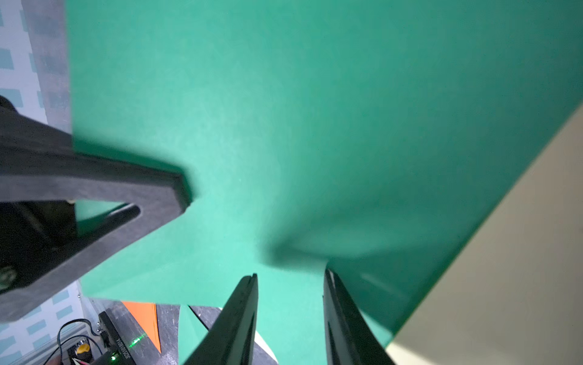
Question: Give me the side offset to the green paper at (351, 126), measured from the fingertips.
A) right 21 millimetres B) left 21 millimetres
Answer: A)

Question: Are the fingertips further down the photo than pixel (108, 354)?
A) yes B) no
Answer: B)

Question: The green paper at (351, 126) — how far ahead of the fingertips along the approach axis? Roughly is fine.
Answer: 7 millimetres

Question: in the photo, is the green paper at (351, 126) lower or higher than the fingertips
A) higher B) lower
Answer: A)

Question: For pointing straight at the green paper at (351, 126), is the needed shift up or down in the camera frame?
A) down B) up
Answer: B)

